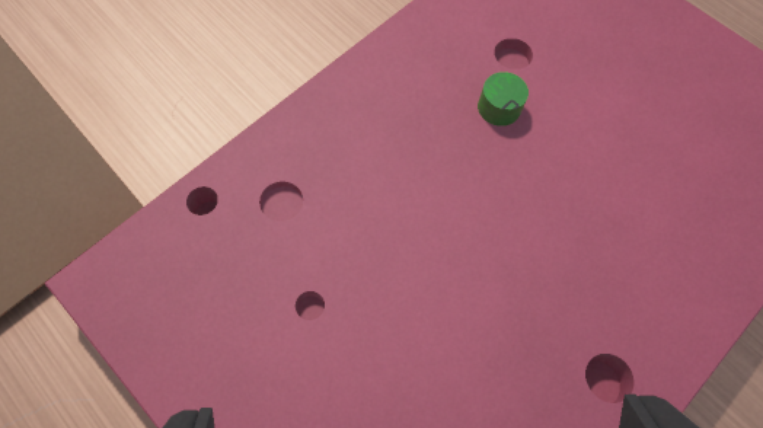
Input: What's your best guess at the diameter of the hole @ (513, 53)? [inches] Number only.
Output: 0.5
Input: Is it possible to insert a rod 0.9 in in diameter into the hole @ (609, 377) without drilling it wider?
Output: nope
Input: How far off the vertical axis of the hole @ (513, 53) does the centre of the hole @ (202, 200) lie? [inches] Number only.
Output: 4.4
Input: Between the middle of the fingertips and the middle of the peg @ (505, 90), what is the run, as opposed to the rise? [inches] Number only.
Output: 4.1
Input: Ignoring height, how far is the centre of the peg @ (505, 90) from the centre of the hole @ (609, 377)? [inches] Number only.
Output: 3.4
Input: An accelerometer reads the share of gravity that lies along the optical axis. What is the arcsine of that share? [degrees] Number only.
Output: 67
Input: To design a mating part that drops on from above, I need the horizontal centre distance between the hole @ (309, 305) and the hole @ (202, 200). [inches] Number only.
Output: 1.8
